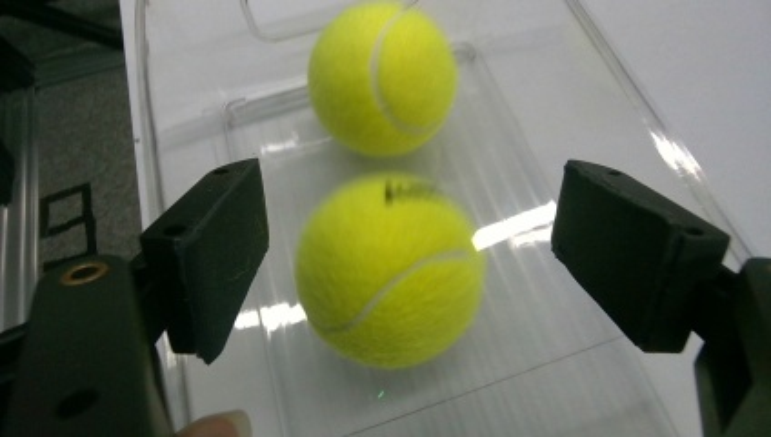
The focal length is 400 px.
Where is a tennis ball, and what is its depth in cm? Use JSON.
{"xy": [390, 268], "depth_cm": 12.6}
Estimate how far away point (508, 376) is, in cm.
16.4
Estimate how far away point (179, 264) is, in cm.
7.0
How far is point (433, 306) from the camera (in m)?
0.132
